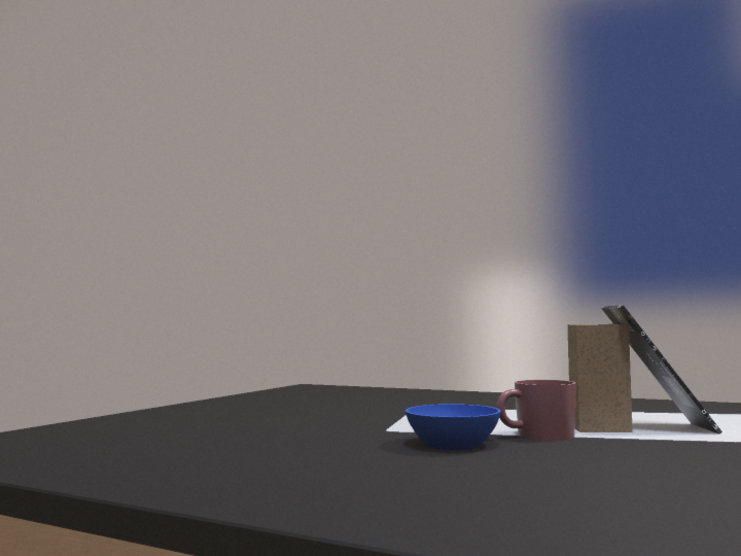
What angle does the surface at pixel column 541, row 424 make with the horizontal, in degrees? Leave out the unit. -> 87
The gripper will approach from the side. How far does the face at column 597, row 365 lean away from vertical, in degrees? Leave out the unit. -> 0
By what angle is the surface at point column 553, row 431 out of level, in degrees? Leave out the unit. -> 86
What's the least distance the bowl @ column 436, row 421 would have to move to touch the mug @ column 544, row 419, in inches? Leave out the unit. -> 0.4
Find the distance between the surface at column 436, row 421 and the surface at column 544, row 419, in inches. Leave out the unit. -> 6.0
